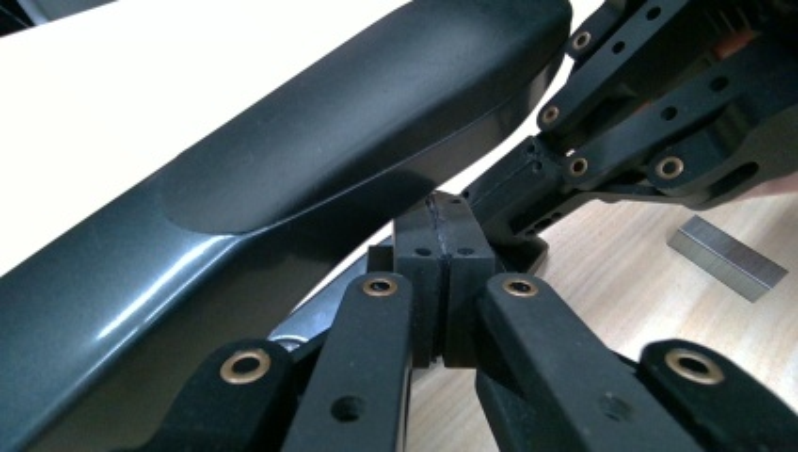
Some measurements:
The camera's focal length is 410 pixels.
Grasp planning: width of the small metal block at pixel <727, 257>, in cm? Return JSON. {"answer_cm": 1.5}
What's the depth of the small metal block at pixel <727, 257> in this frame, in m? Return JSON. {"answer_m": 0.146}
